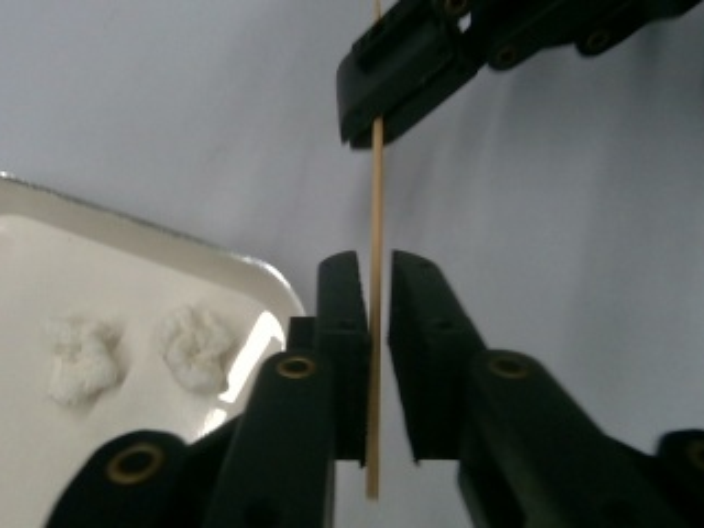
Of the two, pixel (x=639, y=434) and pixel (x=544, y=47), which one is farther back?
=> Pixel (x=639, y=434)
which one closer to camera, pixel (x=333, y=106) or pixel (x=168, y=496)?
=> Pixel (x=168, y=496)
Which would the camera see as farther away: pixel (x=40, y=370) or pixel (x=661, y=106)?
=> Pixel (x=661, y=106)
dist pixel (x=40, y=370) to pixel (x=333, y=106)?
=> 0.144 metres
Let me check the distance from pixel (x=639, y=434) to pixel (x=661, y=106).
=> 0.128 metres
